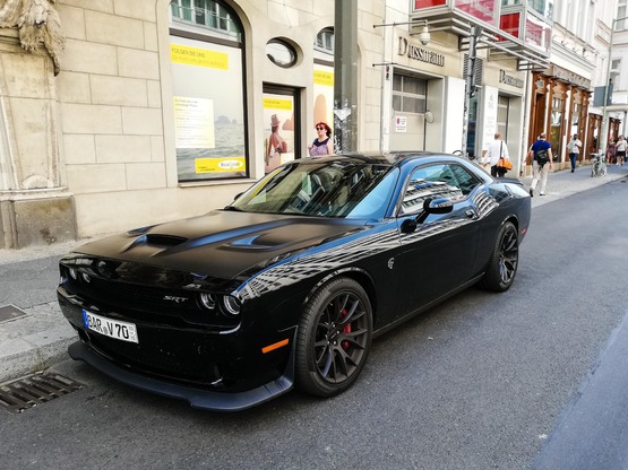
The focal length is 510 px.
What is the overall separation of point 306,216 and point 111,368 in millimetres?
1708

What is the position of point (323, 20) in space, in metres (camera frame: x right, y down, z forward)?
(0.21, -4.94, 11.67)

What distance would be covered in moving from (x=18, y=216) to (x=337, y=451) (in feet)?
19.5

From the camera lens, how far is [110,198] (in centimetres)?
792

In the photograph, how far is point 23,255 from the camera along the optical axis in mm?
6515

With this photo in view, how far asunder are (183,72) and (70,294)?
6.77 m

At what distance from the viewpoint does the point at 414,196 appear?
413 cm

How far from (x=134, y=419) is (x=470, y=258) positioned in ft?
10.5

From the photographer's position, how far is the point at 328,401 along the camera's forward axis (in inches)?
125

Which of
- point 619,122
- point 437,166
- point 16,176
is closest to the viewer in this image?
point 437,166

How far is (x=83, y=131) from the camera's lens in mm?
7493

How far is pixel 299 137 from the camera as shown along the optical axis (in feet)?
38.8

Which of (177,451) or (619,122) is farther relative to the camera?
(619,122)

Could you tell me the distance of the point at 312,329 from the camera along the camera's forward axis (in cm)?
296

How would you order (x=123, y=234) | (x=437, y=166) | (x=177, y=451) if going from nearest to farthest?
(x=177, y=451)
(x=123, y=234)
(x=437, y=166)

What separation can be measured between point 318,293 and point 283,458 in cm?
93

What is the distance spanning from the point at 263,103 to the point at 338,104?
376 cm

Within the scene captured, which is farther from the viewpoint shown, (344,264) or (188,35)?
(188,35)

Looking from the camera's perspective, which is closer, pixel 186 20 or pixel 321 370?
pixel 321 370

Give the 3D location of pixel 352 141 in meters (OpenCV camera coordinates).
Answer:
(0.57, -1.38, 7.49)

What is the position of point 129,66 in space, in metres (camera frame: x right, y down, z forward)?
(-2.92, -2.68, 7.97)

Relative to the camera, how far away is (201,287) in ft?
8.79

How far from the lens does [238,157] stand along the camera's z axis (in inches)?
407
